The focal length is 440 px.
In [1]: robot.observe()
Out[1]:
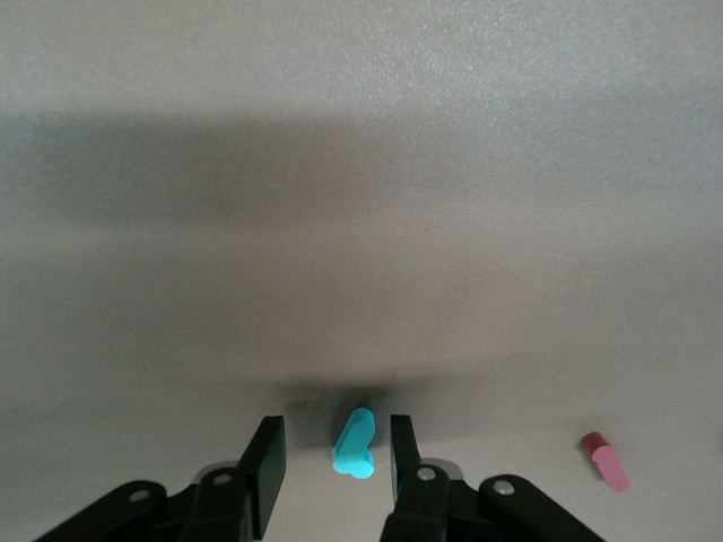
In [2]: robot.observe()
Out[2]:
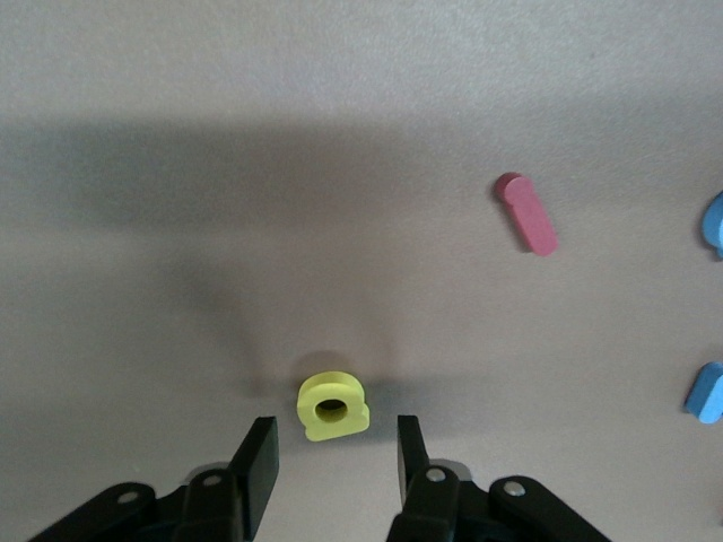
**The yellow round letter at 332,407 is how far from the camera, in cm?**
The yellow round letter at 332,407 sits 17 cm from the camera.

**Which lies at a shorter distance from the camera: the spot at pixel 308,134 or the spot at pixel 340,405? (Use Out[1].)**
Looking at the spot at pixel 308,134 and the spot at pixel 340,405, the camera sits closer to the spot at pixel 308,134.

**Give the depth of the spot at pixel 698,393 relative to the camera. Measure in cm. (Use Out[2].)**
The distance between the camera and the spot at pixel 698,393 comes out to 17 cm.

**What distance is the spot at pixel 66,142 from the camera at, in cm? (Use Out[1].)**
From where the picture was taken, the spot at pixel 66,142 is about 13 cm away.

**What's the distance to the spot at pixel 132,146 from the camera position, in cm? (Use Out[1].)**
The depth of the spot at pixel 132,146 is 13 cm.

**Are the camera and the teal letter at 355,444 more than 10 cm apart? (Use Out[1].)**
Yes.

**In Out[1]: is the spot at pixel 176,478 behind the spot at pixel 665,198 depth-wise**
Yes.

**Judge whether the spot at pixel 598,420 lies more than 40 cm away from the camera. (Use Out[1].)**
No.

